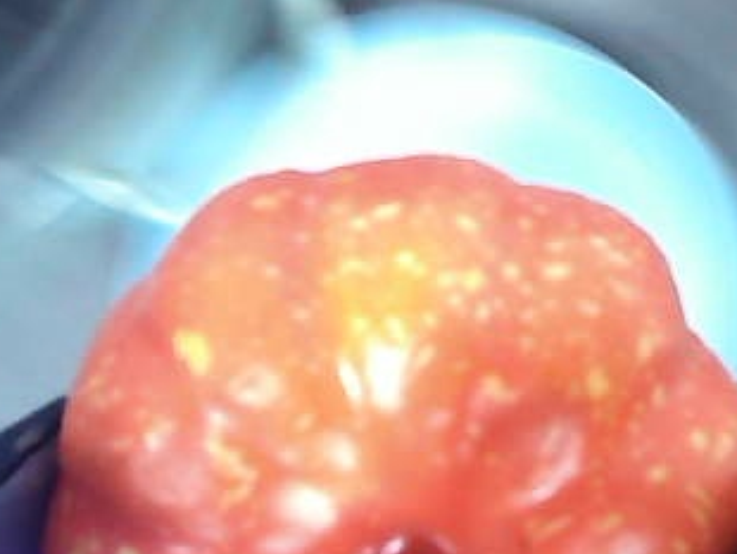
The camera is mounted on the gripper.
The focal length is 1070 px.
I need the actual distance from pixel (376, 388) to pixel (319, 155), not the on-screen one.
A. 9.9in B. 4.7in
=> A
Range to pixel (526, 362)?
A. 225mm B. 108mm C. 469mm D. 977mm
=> B
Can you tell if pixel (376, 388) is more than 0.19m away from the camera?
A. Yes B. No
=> B
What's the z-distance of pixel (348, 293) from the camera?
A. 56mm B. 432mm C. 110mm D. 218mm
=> C
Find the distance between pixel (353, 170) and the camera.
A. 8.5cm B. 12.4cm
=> B
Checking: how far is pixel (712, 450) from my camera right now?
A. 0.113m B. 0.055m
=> A
